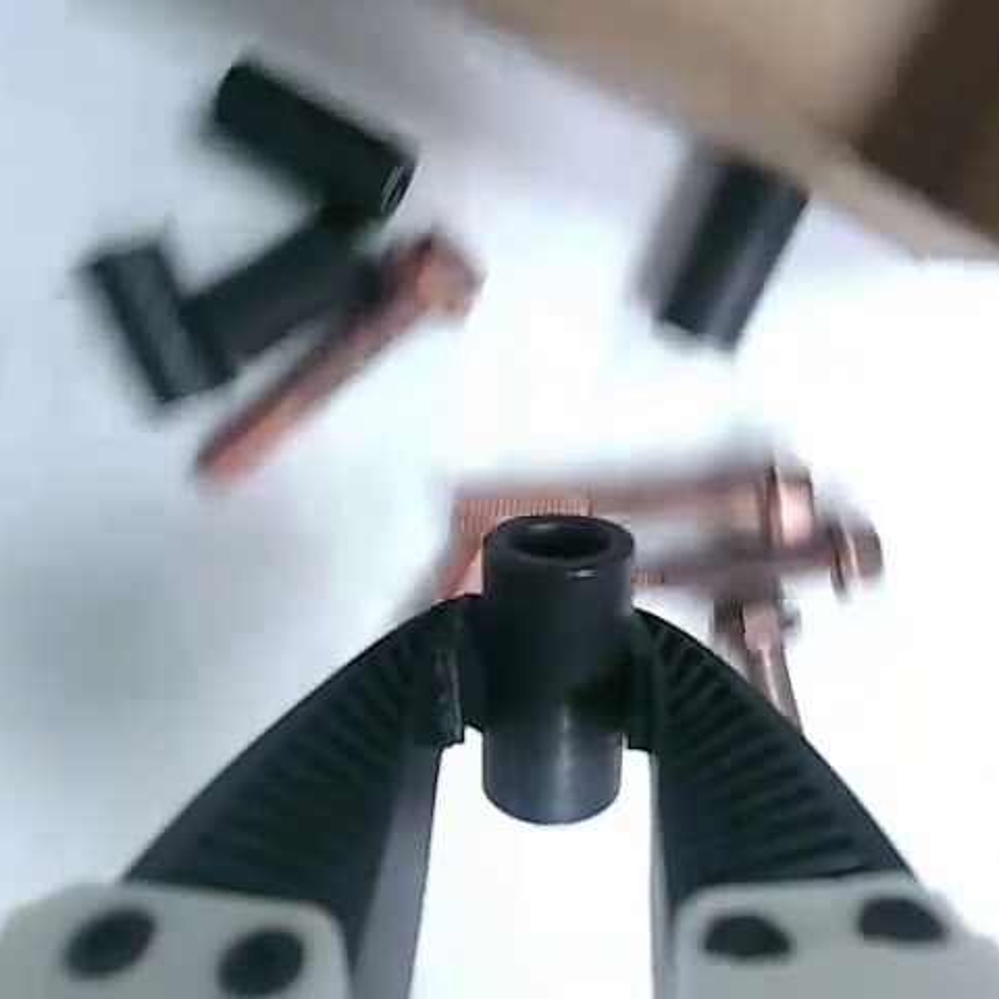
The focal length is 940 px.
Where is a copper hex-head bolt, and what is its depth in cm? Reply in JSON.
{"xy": [431, 275], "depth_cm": 18.1}
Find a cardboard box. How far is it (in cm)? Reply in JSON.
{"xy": [972, 125], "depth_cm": 17.6}
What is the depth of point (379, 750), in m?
0.101
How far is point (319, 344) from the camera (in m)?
0.192
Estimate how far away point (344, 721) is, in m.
0.106
